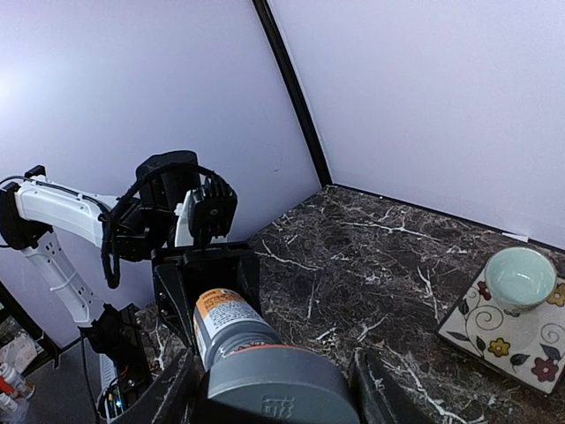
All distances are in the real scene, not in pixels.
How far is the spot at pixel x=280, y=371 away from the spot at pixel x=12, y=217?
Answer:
48.8 cm
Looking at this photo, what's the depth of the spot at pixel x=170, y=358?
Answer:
54.9 cm
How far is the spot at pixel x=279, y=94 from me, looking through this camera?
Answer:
86.7 cm
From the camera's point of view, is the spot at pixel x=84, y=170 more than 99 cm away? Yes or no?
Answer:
no
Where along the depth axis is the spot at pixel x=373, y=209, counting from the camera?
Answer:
75.1 cm
